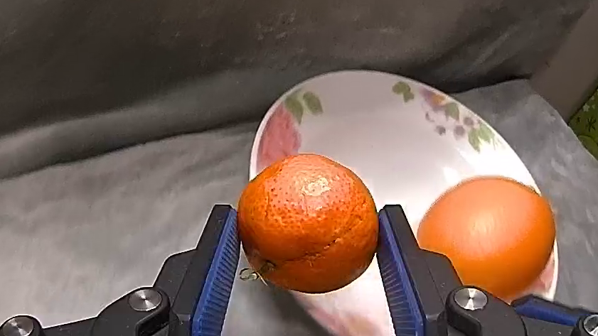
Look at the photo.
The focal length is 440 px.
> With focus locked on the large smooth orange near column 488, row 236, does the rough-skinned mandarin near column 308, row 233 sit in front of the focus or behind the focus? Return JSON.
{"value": "in front of the focus"}
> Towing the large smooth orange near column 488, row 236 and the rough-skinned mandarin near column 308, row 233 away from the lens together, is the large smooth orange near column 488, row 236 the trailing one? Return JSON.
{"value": "no"}
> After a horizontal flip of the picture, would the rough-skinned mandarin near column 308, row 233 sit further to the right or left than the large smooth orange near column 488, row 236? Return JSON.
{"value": "right"}
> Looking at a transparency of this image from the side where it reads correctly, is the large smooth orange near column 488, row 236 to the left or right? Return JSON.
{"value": "right"}
